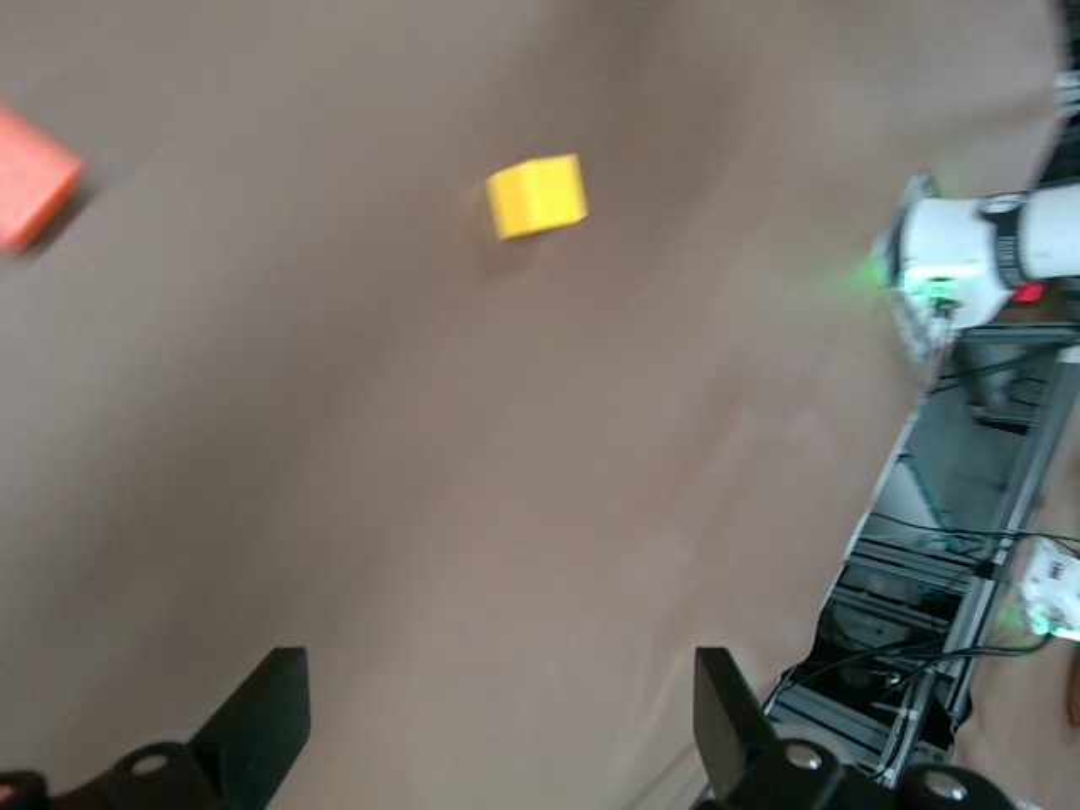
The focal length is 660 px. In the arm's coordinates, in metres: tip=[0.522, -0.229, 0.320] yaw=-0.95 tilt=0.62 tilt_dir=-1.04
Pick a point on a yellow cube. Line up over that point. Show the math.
Yellow cube: pixel (537, 196)
Spot straight below the gripper: (239, 456)
Error right in the picture ~ 0.224 m
Error up in the picture ~ 0.181 m
Picture right, in the arm's axes = (cos(yaw), sin(yaw)) = (cos(-0.95), sin(-0.95)) = (0.582, -0.813)
Picture up, in the arm's axes = (-sin(yaw), cos(yaw)) = (0.813, 0.582)
Move = error right * picture right + error up * picture up = 0.224 * (0.582, -0.813) + 0.181 * (0.813, 0.582) = (0.278, -0.077) m
Target = tip + move = (0.522, -0.229) + (0.278, -0.077) = (0.800, -0.306) m
Length of the move = sqrt(0.278**2 + (-0.077)**2) = 0.288 m
Lined up before moving (within 0.02 m)? 0.288 >= 0.02, so no
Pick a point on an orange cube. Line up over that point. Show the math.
Orange cube: pixel (31, 174)
Spot straight below the gripper: (239, 456)
Error right in the picture ~ -0.091 m
Error up in the picture ~ 0.162 m
Picture right, in the arm's axes = (cos(yaw), sin(yaw)) = (cos(-0.95), sin(-0.95)) = (0.582, -0.813)
Picture up, in the arm's axes = (-sin(yaw), cos(yaw)) = (0.813, 0.582)
Move = error right * picture right + error up * picture up = -0.091 * (0.582, -0.813) + 0.162 * (0.813, 0.582) = (0.079, 0.168) m
Target = tip + move = (0.522, -0.229) + (0.079, 0.168) = (0.601, -0.061) m
Length of the move = sqrt(0.079**2 + 0.168**2) = 0.186 m
Lined up before moving (within 0.02 m)? 0.186 >= 0.02, so no
